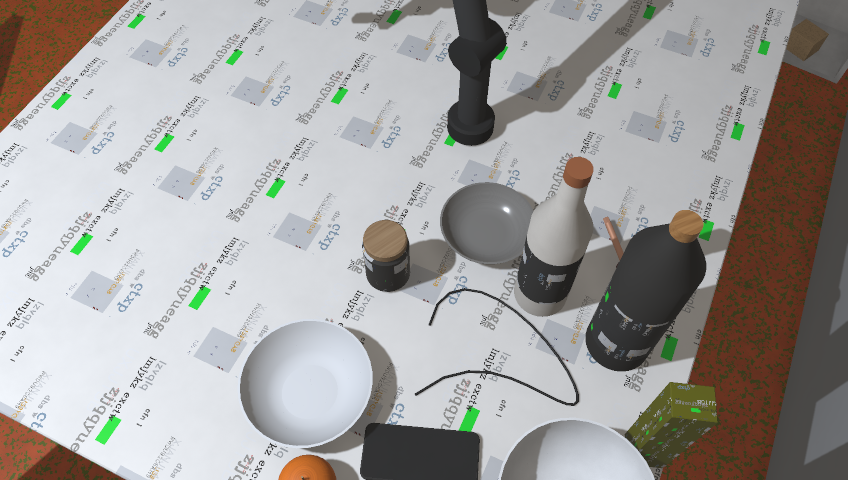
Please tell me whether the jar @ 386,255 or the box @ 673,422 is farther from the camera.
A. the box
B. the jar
B
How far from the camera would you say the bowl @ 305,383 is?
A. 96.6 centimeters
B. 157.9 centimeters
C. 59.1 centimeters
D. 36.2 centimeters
A
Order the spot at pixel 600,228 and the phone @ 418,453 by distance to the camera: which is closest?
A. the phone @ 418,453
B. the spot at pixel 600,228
A
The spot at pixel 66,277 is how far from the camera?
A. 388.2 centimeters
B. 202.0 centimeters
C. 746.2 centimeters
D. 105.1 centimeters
D
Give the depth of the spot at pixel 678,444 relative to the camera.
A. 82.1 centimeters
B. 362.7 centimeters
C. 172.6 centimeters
A
